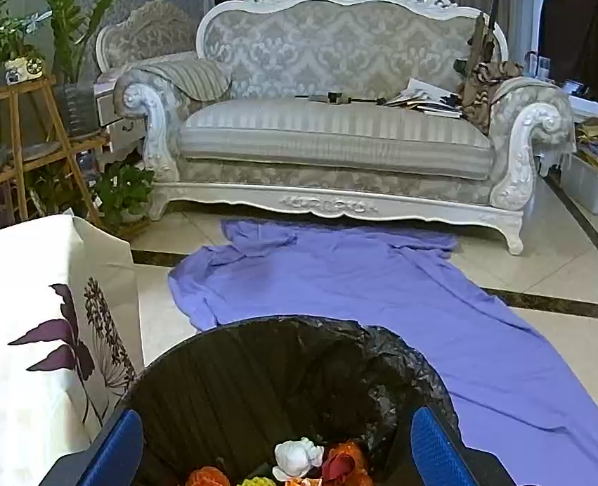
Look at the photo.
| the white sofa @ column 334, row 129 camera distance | 5.3 feet. |
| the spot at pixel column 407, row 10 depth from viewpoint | 6.7 feet. |
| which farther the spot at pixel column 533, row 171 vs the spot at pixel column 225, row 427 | The spot at pixel column 533, row 171. |
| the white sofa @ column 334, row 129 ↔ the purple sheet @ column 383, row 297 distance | 2.2 feet. |
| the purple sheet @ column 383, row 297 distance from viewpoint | 4.6 feet. |
